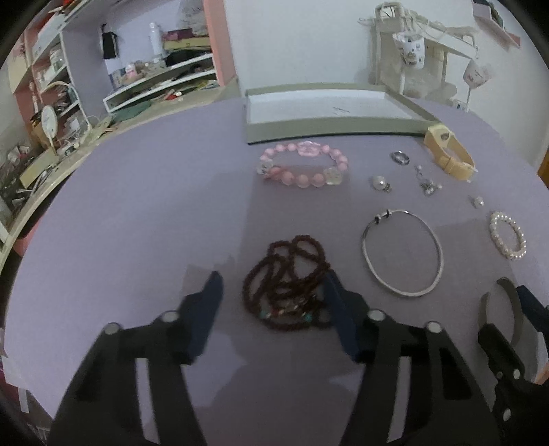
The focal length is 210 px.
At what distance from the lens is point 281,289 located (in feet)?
0.409

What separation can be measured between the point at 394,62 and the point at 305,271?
78.9 centimetres

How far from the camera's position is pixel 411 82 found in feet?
1.504

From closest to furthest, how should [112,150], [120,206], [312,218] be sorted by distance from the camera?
1. [312,218]
2. [120,206]
3. [112,150]

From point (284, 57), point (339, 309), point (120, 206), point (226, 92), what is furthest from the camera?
point (284, 57)

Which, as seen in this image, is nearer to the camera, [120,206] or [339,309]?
[339,309]

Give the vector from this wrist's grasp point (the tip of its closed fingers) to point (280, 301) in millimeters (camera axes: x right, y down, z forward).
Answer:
(4, 11, -12)

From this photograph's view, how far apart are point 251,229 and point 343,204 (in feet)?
0.252

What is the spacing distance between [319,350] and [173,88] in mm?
835

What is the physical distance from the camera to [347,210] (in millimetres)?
160

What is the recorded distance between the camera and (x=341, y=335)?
0.081 meters

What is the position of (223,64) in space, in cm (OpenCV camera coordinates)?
(-16.1, -51.6, 52.3)

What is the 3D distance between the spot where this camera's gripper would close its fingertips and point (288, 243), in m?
0.028

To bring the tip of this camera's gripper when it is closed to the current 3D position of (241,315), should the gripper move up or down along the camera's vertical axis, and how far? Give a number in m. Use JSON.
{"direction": "down", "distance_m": 0.020}

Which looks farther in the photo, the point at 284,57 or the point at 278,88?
the point at 284,57

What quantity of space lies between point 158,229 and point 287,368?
152mm

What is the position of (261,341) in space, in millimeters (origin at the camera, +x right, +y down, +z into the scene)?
(-7, 67, 106)

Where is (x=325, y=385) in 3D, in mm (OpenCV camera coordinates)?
(28, 86, 86)

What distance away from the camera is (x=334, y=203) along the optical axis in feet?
0.545

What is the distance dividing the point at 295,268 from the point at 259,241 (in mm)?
34

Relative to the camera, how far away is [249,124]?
221mm

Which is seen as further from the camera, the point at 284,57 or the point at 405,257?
the point at 284,57

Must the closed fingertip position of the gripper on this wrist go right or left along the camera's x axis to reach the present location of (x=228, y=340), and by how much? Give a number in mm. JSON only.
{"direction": "left", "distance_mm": 26}

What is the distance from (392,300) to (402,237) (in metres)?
0.052

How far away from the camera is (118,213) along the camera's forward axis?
0.192 metres

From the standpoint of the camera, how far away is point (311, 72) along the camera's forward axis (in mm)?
702

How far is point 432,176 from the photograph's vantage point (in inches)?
7.07
